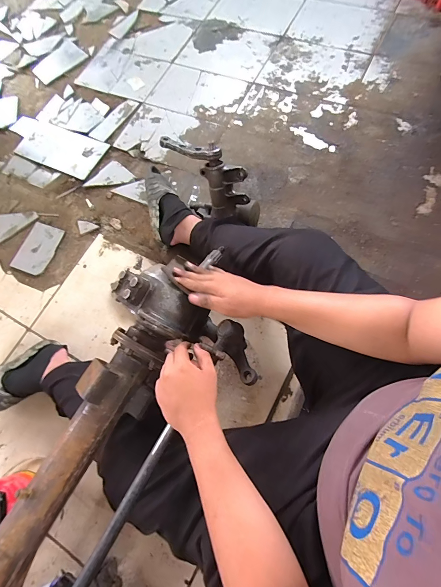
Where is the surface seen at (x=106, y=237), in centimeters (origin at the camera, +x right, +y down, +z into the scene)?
(-39.7, -19.6, 101.8)

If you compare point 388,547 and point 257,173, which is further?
point 257,173

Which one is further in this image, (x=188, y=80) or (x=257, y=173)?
(x=188, y=80)

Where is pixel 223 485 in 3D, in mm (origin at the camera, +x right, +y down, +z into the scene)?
(4, 268, 408)

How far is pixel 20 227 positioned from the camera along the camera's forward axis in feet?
3.41

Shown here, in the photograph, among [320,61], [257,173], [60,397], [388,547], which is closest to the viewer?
[388,547]

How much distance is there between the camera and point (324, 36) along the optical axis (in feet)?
3.85

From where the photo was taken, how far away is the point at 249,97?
45.01 inches

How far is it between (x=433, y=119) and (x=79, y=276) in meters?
1.29

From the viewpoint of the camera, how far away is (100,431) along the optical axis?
54.0 cm

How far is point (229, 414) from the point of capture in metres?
0.82

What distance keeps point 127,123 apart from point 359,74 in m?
0.90

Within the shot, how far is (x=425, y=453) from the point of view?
26.6cm

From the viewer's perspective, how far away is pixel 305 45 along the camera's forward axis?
1.19 m

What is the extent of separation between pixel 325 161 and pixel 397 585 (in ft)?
3.50

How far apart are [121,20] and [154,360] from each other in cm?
155.9

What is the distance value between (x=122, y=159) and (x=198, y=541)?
114.7 centimetres

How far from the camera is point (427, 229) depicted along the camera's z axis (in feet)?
2.89

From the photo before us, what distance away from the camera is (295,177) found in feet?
3.33

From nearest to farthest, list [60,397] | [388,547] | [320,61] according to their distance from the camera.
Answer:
[388,547] < [60,397] < [320,61]

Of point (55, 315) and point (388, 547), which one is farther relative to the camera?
point (55, 315)

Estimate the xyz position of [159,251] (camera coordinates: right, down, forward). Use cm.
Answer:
(-20.7, -14.1, 99.0)

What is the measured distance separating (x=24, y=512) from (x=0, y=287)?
0.74 metres
